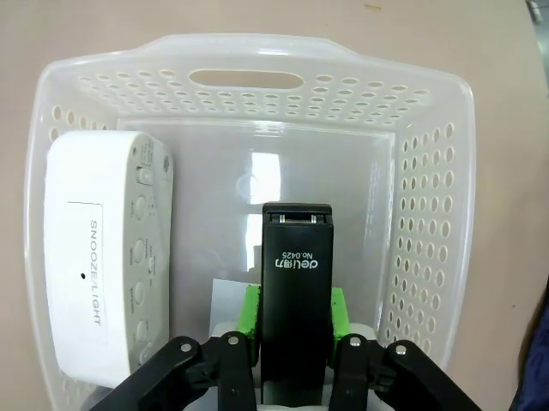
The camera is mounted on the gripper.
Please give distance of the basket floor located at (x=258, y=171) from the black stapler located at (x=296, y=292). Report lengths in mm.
101 mm
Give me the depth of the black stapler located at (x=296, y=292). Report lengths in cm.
11.2 cm
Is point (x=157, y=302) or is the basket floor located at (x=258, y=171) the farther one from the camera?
The basket floor located at (x=258, y=171)
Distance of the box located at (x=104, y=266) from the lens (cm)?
12.3 cm
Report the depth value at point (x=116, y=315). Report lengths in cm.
12.3 cm
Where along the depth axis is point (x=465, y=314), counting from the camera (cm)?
19.8 cm
